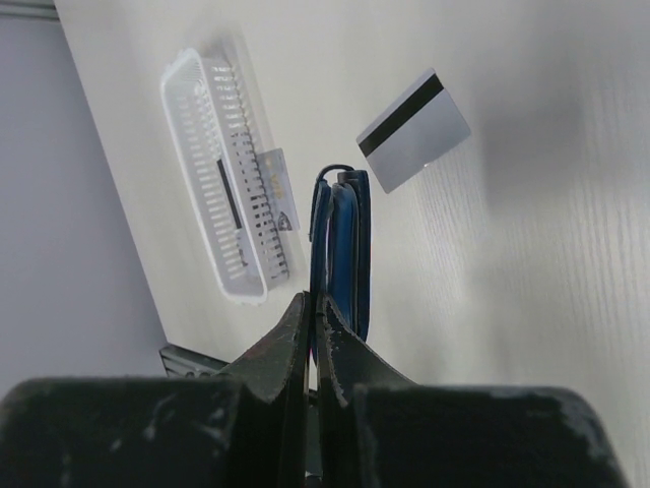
| closer one (pixel 33,97, pixel 330,118) | Pixel 330,118 |
| closer one (pixel 374,214, pixel 611,126) | Pixel 611,126 |
| closer one (pixel 625,203, pixel 406,197) | Pixel 625,203 |
